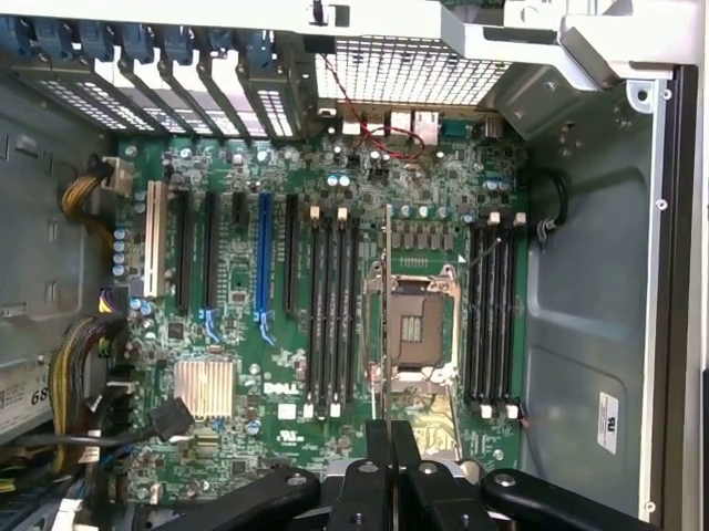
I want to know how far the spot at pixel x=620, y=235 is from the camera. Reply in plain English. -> The spot at pixel x=620, y=235 is at a depth of 233 mm.
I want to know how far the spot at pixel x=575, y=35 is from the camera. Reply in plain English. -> The spot at pixel x=575, y=35 is at a depth of 201 mm.
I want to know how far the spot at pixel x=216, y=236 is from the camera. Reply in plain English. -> The spot at pixel x=216, y=236 is at a depth of 337 mm.
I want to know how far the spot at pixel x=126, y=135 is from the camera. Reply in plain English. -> The spot at pixel x=126, y=135 is at a depth of 335 mm.
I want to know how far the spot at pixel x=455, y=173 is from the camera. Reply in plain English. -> The spot at pixel x=455, y=173 is at a depth of 344 mm.
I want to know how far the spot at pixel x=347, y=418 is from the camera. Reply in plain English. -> The spot at pixel x=347, y=418 is at a depth of 343 mm.
